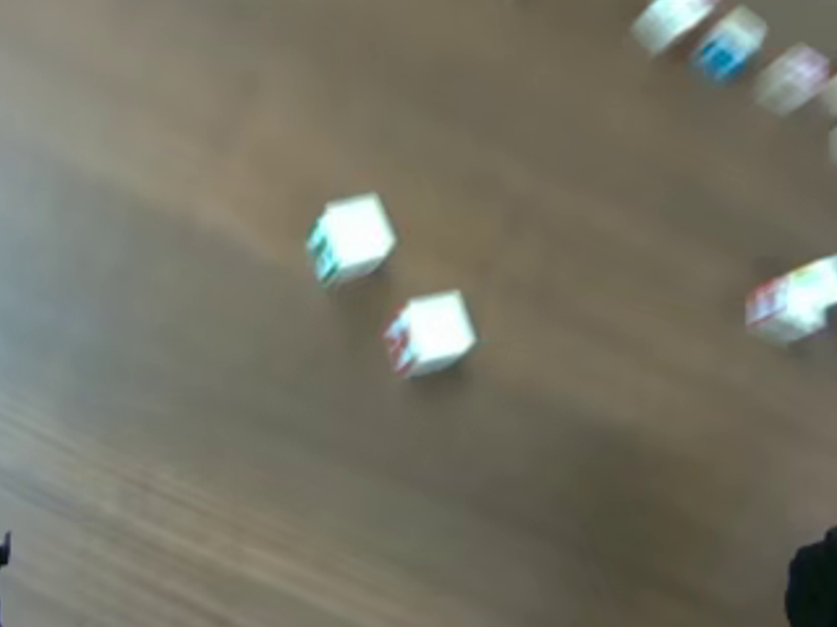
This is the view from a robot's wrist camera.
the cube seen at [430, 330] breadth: 4.3 cm.
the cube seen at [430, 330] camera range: 42.1 cm.
